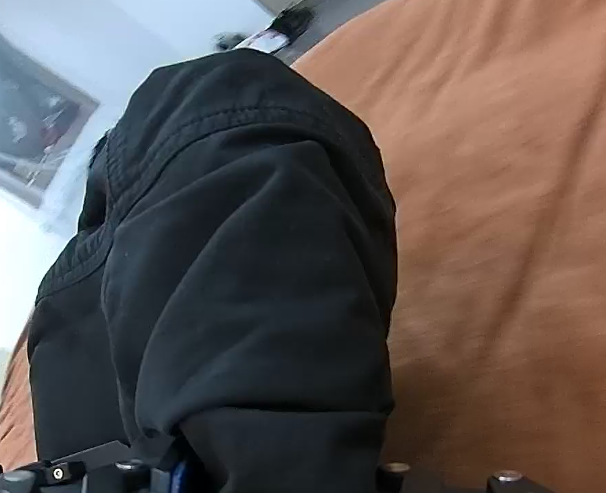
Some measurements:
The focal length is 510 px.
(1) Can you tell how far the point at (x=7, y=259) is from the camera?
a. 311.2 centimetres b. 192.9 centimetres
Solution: b. 192.9 centimetres
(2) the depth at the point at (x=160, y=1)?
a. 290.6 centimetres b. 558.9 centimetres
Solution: a. 290.6 centimetres
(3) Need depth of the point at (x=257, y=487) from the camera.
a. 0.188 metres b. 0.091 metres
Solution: b. 0.091 metres
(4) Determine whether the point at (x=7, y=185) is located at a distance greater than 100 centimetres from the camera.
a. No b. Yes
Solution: b. Yes
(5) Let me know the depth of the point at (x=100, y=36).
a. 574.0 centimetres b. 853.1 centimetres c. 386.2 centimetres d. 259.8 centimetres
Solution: d. 259.8 centimetres
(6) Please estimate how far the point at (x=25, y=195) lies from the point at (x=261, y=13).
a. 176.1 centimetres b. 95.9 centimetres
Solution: a. 176.1 centimetres
